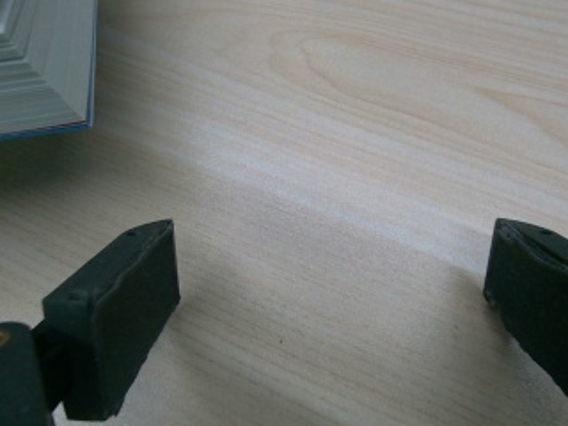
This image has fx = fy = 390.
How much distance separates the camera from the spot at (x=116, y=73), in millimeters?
~152 millimeters
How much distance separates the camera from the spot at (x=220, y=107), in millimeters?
~139 millimeters
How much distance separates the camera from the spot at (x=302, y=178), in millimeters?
~122 millimeters
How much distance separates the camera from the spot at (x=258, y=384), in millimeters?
~92 millimeters
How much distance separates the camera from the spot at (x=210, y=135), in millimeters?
~133 millimeters
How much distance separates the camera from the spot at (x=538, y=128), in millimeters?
~125 millimeters
